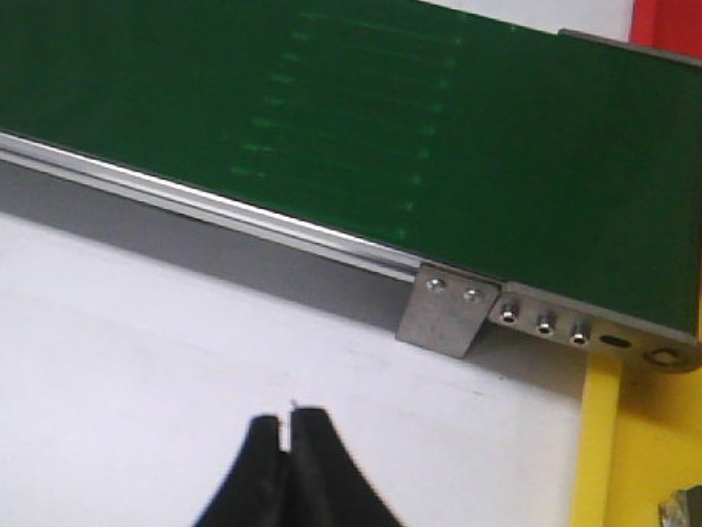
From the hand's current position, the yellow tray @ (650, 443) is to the right.
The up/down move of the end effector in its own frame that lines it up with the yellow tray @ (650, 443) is 12 centimetres down.
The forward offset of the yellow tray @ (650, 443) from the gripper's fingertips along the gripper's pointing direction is 20 centimetres.
